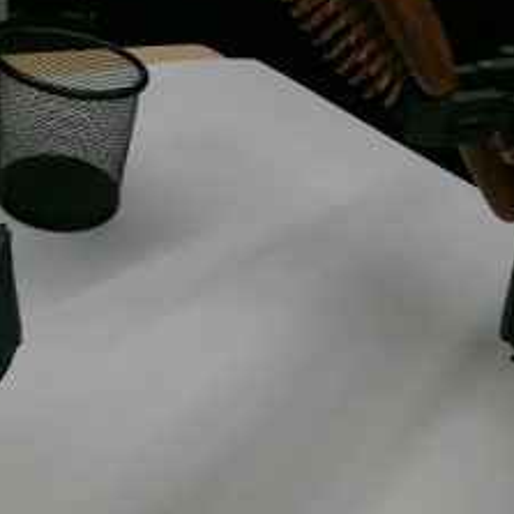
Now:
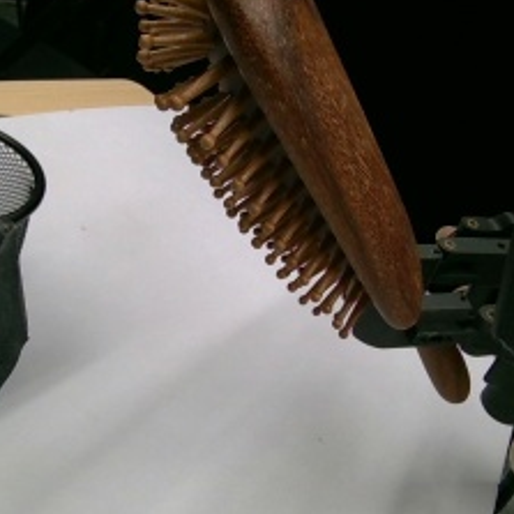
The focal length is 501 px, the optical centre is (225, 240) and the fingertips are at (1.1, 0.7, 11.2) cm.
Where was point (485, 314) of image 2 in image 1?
out of view
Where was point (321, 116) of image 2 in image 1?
out of view
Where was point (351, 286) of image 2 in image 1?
[392, 59]
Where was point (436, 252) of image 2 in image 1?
[474, 68]
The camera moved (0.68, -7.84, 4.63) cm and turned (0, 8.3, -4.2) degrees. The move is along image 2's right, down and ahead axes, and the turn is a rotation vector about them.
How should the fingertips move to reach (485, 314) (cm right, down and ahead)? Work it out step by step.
In image 1: out of view, so can't triangulate
Estimated depth: about 18.7 cm
Right of the camera = (x - centre x) * depth / focal length = (485 - 225) * 18.7 / 501 = 9.7 cm
Down from the camera = (y - centre y) * depth / focal length = (314 - 240) * 18.7 / 501 = 2.8 cm
From the fingertips = (right, down, depth) - fingertips = (9.7, 2.8, 18.7) - (1.1, 0.7, 11.2) = (8.6, 2.1, 7.5) cm
Between the fingers? no
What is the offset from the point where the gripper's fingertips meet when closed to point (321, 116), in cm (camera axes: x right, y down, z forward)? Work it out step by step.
In image 1: out of view, so can't triangulate
Estimated depth: about 10.4 cm
Right of the camera = (x - centre x) * depth / focal length = (321 - 225) * 10.4 / 501 = 2.0 cm
Down from the camera = (y - centre y) * depth / focal length = (116 - 240) * 10.4 / 501 = -2.6 cm
From the fingertips = (right, down, depth) - fingertips = (2.0, -2.6, 10.4) - (1.1, 0.7, 11.2) = (0.9, -3.3, -0.8) cm
Between the fingers? no
